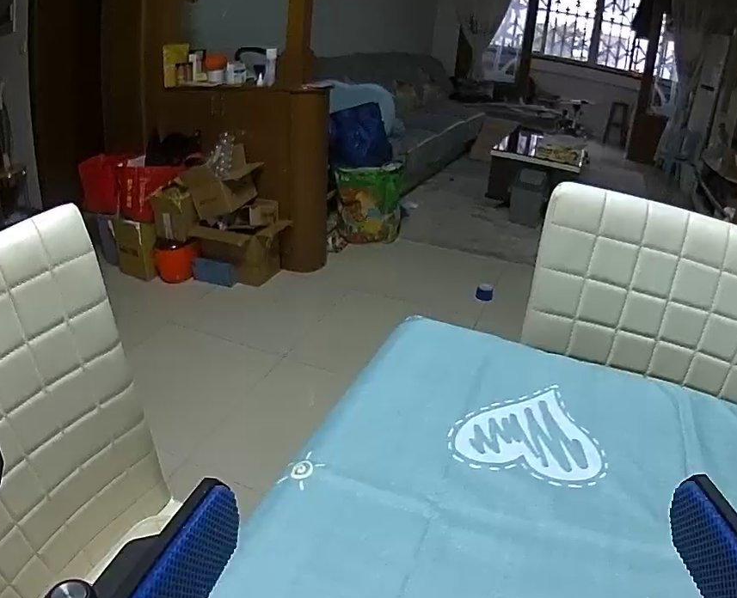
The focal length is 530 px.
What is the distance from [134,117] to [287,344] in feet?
4.793

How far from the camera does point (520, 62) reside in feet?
17.216

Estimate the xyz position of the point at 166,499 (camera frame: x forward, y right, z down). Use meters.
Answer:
(0.792, -0.345, 0.320)

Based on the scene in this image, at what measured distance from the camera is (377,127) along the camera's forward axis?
2.793m

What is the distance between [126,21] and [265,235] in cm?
137.0

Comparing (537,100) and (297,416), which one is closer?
(297,416)

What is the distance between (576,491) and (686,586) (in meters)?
0.147

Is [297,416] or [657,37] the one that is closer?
[297,416]

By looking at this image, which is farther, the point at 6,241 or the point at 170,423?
the point at 170,423

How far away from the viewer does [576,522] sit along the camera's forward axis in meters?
0.428

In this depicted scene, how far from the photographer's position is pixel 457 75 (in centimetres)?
551.7

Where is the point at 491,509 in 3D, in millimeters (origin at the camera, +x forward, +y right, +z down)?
(446, 108, 191)

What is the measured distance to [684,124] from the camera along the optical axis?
14.908 feet

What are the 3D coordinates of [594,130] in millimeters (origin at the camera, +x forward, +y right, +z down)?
(5172, 2374, -1880)

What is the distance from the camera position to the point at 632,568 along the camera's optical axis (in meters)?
0.377

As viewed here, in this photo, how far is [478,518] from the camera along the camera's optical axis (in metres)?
0.439

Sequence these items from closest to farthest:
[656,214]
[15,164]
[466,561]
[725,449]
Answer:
[466,561] → [725,449] → [656,214] → [15,164]

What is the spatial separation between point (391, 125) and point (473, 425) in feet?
8.376

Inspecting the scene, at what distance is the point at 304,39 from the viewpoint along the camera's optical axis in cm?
210.8

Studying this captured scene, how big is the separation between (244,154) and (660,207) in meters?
2.034

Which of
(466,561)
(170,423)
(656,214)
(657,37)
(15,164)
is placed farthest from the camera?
(657,37)

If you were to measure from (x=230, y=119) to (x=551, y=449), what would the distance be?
221.8cm

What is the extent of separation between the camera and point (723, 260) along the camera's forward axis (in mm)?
614
